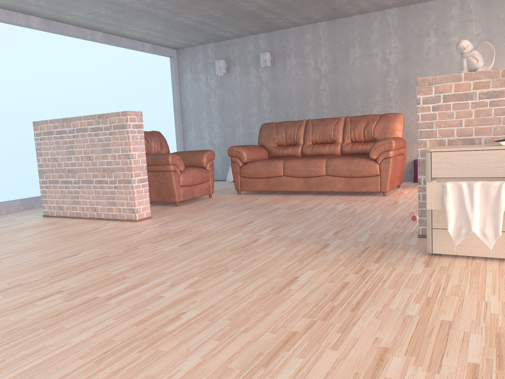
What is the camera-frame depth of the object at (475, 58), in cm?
274.8
